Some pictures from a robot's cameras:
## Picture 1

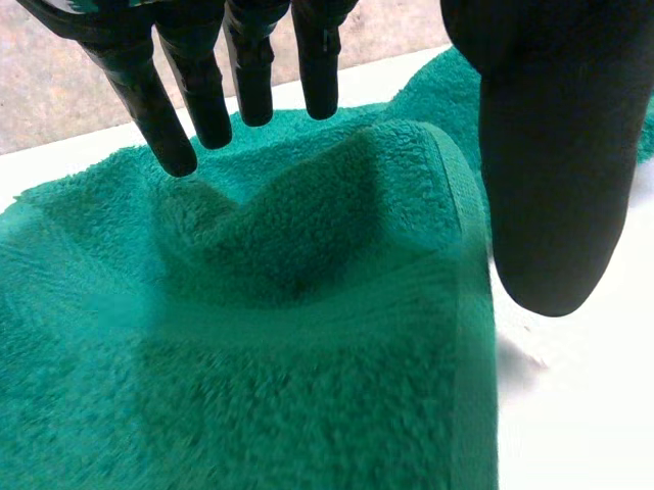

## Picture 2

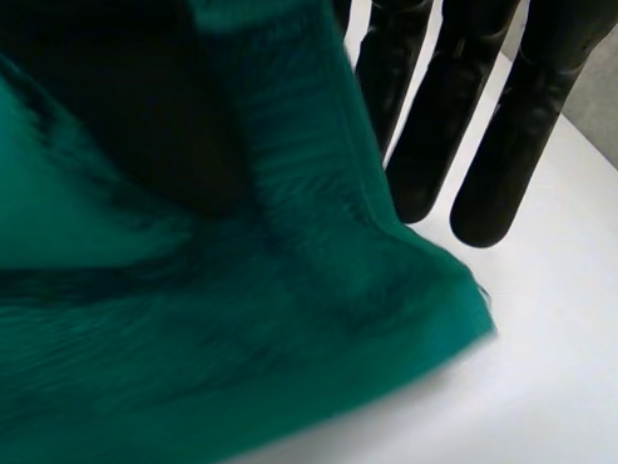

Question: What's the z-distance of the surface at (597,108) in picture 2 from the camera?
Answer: Close to 517 millimetres.

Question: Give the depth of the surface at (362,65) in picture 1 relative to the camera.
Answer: About 722 millimetres.

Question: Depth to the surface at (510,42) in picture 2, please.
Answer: The surface at (510,42) in picture 2 sits about 583 millimetres away.

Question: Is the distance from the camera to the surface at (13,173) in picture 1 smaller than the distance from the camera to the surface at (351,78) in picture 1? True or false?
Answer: True

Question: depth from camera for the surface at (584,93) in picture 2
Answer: Roughly 525 millimetres.

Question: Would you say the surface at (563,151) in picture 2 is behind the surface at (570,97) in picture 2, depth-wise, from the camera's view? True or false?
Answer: False

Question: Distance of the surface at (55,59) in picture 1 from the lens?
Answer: It's roughly 583 millimetres from the lens.

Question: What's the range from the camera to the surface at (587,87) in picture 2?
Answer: Its depth is about 523 millimetres.

